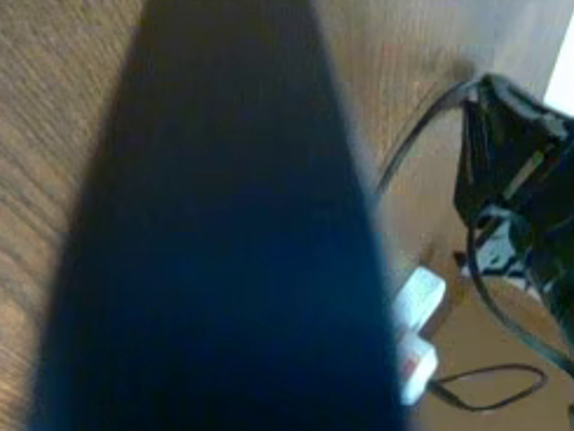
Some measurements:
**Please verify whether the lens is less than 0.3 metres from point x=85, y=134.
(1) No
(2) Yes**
2

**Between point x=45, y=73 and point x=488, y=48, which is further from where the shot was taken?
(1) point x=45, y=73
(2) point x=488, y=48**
2

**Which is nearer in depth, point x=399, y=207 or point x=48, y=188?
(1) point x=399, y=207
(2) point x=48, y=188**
2

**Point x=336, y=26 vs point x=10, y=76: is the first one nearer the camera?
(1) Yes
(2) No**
2

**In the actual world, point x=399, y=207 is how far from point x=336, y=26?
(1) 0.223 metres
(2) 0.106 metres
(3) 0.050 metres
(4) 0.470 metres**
1

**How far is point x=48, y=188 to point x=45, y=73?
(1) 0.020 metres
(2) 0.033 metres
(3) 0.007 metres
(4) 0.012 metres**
2

